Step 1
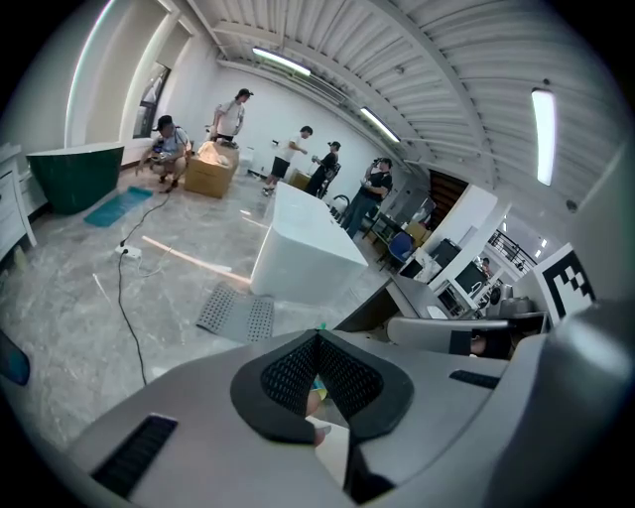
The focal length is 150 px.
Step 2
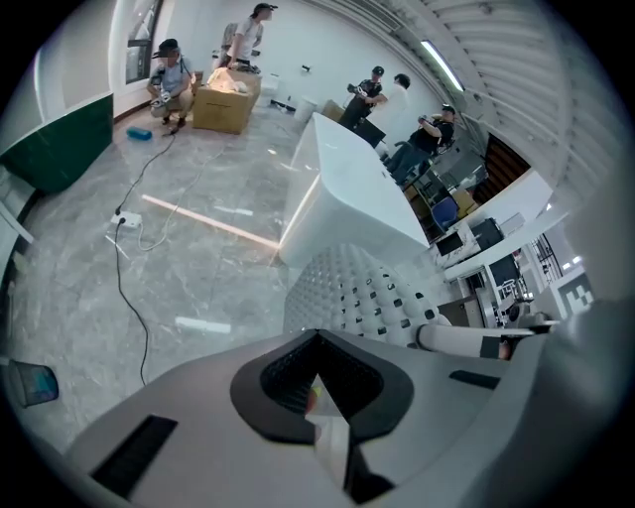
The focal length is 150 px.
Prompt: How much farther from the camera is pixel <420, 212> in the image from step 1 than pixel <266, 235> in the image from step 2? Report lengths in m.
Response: 2.43

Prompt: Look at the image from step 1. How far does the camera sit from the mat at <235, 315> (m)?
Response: 0.87

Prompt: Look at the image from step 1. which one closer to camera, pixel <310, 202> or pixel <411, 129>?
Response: pixel <310, 202>

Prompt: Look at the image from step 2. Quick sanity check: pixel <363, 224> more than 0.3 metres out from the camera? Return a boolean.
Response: True

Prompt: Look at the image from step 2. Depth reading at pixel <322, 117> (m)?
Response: 1.16

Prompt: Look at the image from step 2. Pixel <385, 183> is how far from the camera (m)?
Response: 0.91

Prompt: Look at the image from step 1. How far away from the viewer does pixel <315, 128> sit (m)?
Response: 3.23

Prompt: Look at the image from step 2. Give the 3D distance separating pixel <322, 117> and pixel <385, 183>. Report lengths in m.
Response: 0.99

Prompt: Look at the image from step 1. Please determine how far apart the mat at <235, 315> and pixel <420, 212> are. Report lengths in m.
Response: 4.36

